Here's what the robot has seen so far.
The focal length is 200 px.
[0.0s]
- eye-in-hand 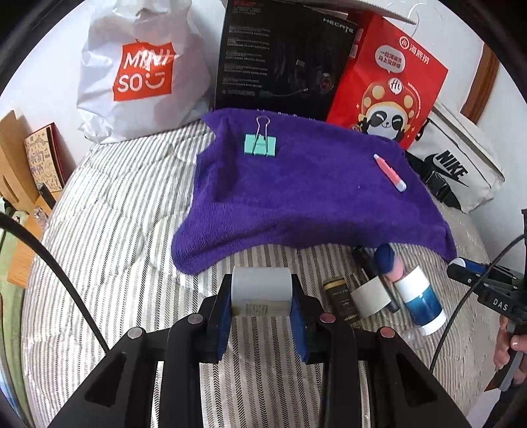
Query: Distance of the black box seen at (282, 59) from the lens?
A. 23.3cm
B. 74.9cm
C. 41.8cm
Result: A
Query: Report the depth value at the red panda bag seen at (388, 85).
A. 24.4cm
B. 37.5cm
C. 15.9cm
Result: A
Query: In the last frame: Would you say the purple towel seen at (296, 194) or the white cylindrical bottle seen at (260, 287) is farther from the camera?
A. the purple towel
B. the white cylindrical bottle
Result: A
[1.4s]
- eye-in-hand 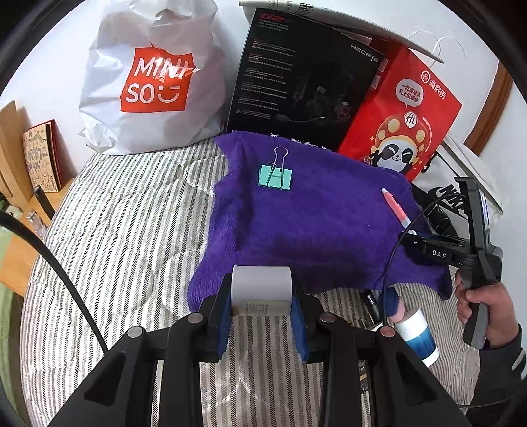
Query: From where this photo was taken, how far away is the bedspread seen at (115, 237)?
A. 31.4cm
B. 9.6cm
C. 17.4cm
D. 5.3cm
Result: C
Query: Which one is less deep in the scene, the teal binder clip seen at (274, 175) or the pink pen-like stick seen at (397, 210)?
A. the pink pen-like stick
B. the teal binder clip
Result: B
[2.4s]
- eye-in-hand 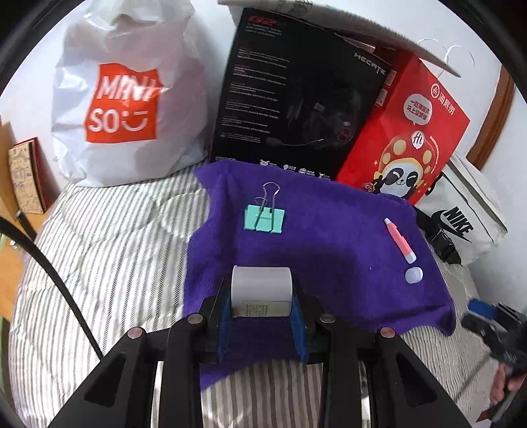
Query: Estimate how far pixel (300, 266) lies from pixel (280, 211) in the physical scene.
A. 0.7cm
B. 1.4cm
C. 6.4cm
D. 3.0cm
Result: C
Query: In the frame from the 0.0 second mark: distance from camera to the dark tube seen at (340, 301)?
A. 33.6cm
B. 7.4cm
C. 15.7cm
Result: C
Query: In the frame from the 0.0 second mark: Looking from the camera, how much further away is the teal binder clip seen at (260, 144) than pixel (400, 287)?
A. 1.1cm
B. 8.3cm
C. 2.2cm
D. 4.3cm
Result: B
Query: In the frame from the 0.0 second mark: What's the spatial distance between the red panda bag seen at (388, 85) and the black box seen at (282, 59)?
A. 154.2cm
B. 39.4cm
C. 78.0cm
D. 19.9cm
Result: D
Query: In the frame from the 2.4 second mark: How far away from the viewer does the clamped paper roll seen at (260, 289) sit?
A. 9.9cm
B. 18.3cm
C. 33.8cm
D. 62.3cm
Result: A
